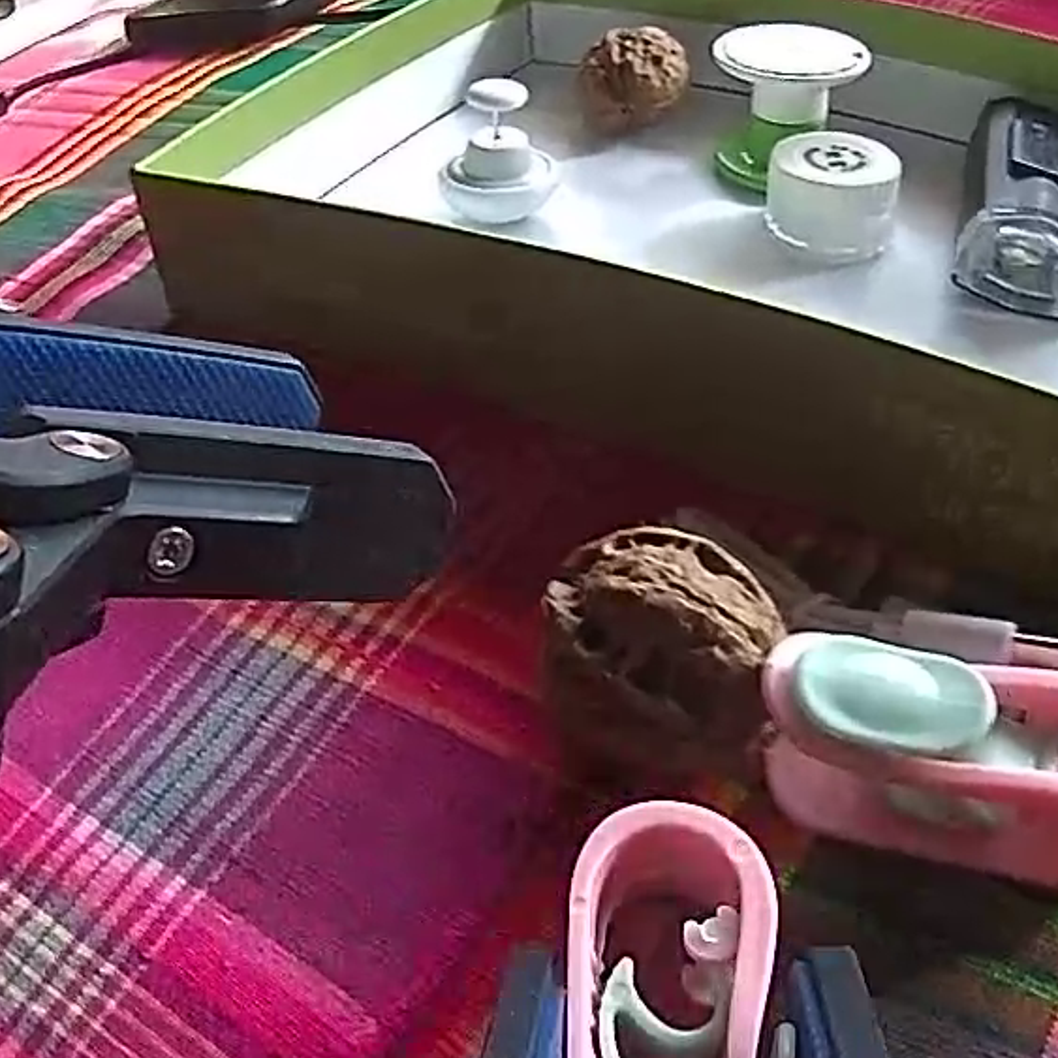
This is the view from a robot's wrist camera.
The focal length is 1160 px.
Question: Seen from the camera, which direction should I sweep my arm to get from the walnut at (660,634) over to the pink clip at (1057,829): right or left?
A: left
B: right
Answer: B

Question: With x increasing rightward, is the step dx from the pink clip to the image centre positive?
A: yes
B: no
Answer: B

